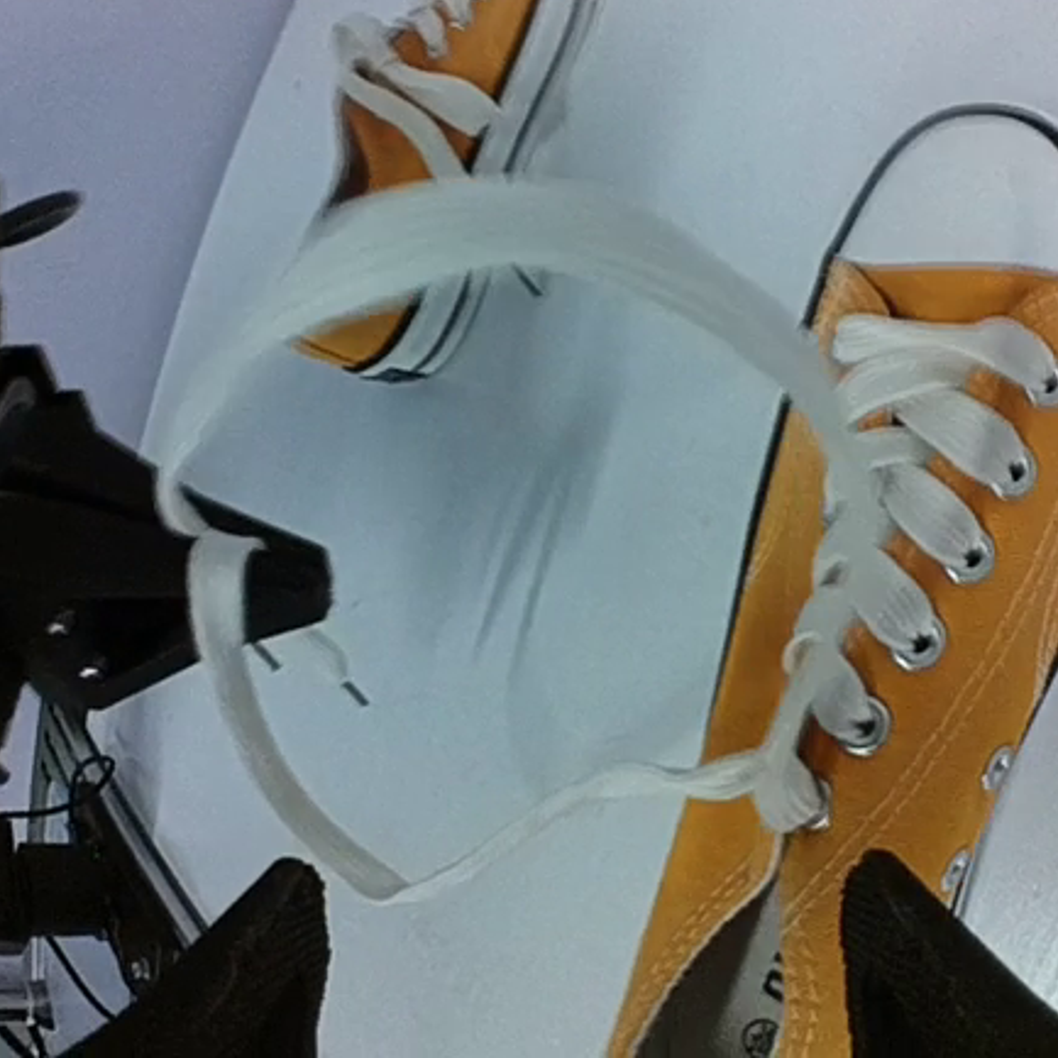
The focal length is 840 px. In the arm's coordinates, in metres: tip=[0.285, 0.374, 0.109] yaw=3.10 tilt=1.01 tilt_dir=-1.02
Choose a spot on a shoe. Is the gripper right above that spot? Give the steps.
Shoe: at (985, 313)
Where the gripper would land: (794, 845)
Gap right in the image ≈ 0.040 m
Gap up in the image ≈ 0.092 m
Image right, in the arm's axes = (cos(yaw), sin(yaw)) = (cos(3.10), sin(3.10)) = (-0.999, 0.042)
Image up, in the arm's axes = (-sin(yaw), cos(yaw)) = (-0.042, -0.999)
Move = gap right * image right + gap up * image up = 0.040 * (-0.999, 0.042) + 0.092 * (-0.042, -0.999) = (-0.044, -0.090) m
New position = tip + move = (0.285, 0.374) + (-0.044, -0.090) = (0.241, 0.284) m
Distance to move = sqrt((-0.044)^2 + (-0.090)^2) = 0.100 m
Lined up (within 0.02 m)? 0.100 >= 0.02, so no
